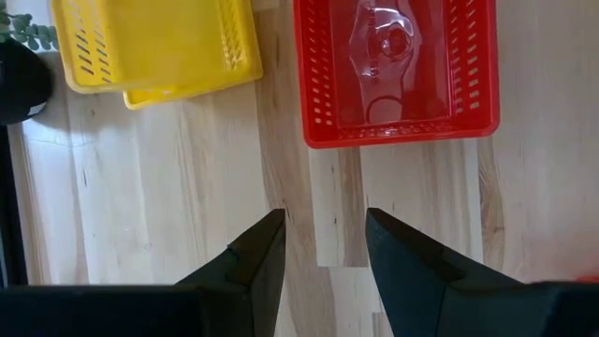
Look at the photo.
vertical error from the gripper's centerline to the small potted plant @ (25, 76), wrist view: 4.2 cm up
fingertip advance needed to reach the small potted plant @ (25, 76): 21.9 cm
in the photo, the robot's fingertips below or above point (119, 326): above
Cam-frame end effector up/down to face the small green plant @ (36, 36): up
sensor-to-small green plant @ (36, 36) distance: 30.0 cm
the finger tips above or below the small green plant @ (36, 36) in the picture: below
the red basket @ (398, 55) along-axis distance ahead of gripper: 16.0 cm
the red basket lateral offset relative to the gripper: 6.6 cm to the right
